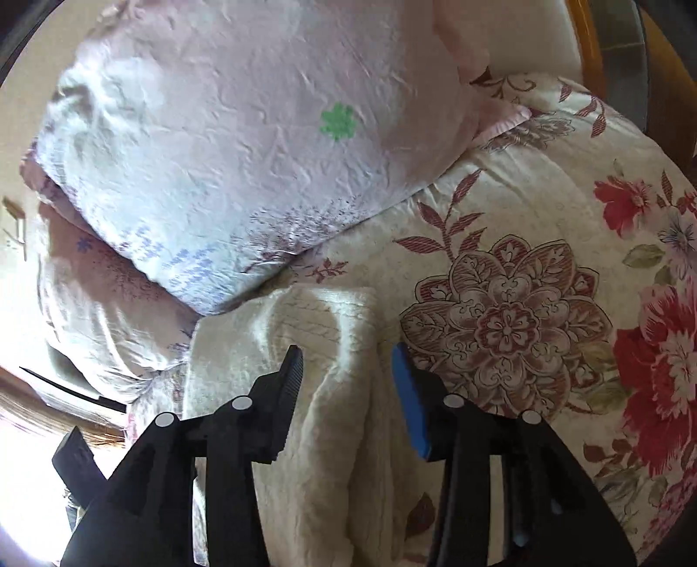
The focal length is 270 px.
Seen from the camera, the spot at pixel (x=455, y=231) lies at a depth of 0.19 m.
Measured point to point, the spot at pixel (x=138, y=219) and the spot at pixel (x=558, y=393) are 0.33 m apart.
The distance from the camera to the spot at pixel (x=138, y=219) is 0.17 m.
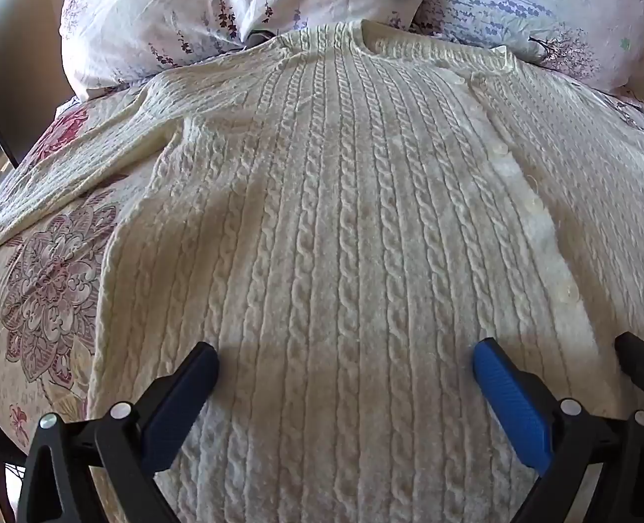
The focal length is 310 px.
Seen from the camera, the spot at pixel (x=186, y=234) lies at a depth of 0.13 m.
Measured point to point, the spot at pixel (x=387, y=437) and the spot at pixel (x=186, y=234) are 0.12 m apart.
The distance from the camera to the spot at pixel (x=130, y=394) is 0.10 m.
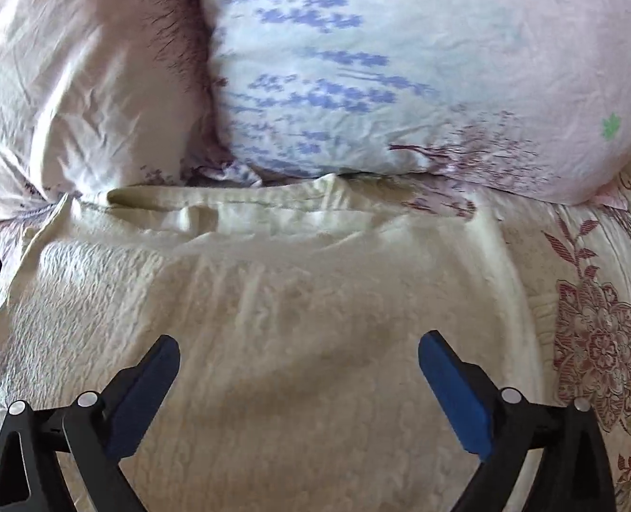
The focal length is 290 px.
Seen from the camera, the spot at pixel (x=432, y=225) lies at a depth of 0.19 m.
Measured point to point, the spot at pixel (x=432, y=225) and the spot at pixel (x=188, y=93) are 0.20 m apart.
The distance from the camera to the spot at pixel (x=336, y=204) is 0.20 m.
